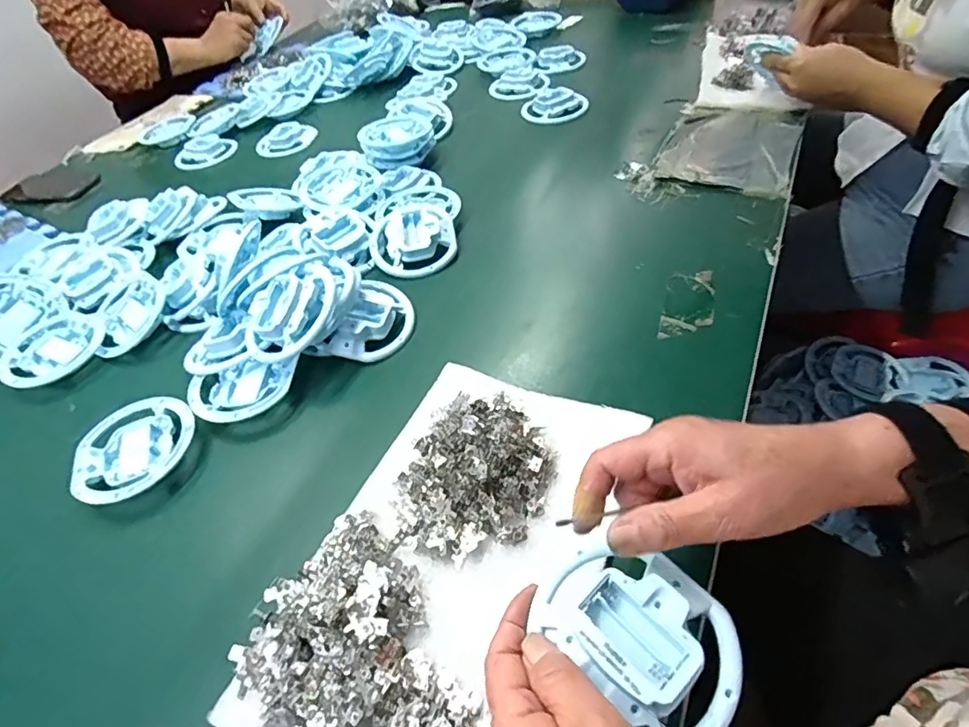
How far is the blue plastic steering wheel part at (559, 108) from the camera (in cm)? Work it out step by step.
Opposite edges: (520, 110), (589, 102)
Real span ~ 11.1 cm
Apparent span = sqrt((589 - 520)**2 + (110 - 102)**2) = 69 px
Focal length ~ 530 px
Depth = focal length * real span / apparent span = 530 * 11.1 / 69 = 85.3 cm
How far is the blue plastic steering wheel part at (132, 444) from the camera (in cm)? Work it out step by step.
Opposite edges: (71, 495), (189, 407)
Real span ~ 13.0 cm
Apparent span = sqrt((189 - 71)**2 + (495 - 407)**2) = 147 px
Depth = focal length * real span / apparent span = 530 * 13.0 / 147 = 46.9 cm
